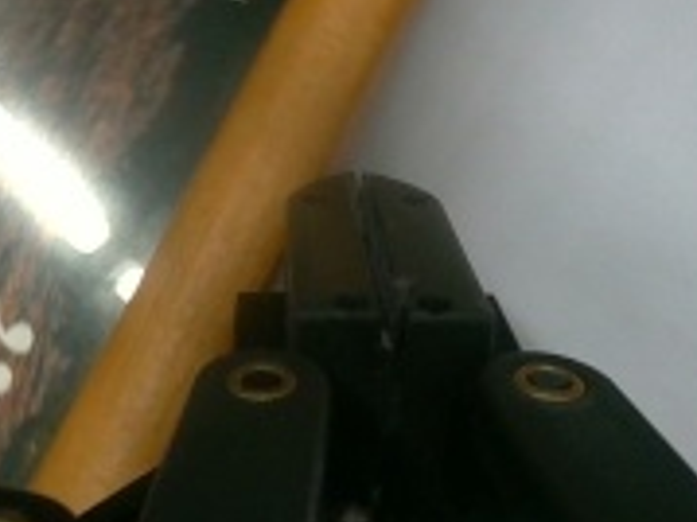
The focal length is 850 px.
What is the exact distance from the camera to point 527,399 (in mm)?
73

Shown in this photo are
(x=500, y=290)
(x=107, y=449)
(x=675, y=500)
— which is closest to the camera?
(x=675, y=500)

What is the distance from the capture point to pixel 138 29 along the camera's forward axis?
0.119 m

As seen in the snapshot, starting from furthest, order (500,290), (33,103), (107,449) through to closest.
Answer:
(500,290), (33,103), (107,449)

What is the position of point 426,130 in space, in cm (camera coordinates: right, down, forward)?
(1.3, -2.3, 14.7)

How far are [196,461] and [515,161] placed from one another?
9.8cm

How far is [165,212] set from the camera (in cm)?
10.0

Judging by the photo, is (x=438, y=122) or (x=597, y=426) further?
(x=438, y=122)

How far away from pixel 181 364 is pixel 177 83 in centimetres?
4.5

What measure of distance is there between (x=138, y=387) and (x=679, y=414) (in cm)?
8.4

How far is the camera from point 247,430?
0.067 meters

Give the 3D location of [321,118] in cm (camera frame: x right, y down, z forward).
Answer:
(-0.3, -1.7, 9.9)

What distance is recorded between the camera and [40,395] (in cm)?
9.4

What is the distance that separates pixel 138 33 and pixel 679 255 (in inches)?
3.68

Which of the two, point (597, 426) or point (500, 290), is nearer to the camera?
point (597, 426)

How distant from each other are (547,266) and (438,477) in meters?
0.067

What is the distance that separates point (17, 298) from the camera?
10.0 cm

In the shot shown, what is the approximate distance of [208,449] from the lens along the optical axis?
0.211 feet

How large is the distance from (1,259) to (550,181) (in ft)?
0.292

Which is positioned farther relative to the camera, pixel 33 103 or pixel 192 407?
pixel 33 103

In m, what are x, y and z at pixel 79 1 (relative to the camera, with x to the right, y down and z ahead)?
(-0.039, -0.038, 0.119)

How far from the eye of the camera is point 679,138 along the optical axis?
15.2 centimetres

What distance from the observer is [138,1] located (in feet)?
0.392
